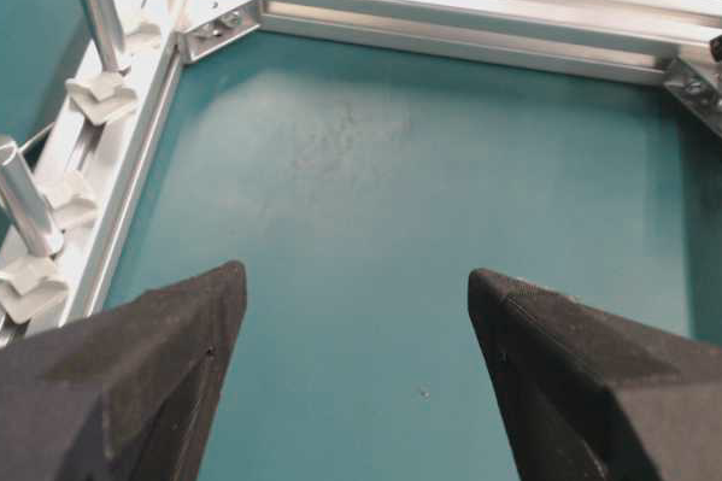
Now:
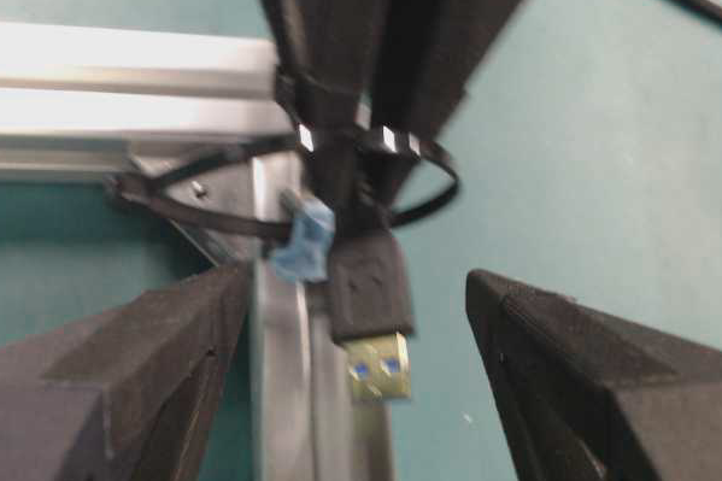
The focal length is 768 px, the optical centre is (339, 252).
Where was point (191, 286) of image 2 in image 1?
on the gripper
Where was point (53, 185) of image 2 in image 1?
[605, 82]
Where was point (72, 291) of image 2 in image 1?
[623, 136]
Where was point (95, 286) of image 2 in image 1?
[635, 135]
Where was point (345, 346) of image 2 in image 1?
out of view
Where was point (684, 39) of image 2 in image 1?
out of view
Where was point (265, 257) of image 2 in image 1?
out of view
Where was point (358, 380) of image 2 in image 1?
out of view
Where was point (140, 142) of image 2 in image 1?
[687, 46]
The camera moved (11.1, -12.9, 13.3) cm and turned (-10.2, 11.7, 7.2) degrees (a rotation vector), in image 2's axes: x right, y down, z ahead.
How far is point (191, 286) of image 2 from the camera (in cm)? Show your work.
Match in image 1: it moves with the camera, so can't triangulate
Depth ~ 14.9 cm
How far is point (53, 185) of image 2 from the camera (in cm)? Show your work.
Match in image 1: (605, 82)
Lens distortion: small
Corrected for the turn = (605, 82) rotated by (10.2, -11.7, -7.2) degrees = (417, -81)
Parallax in x = 417 - 53 = 364 px
Pixels from centre = 417 - 339 = 78 px
Depth = (focal length * move right - pixels from centre * move ahead) / parallax = (768 * 11.1 - 78 * 13.3) / 364 = (8524.8 - 1037.4) / 364 = 7487.4 / 364 = 20.6 cm
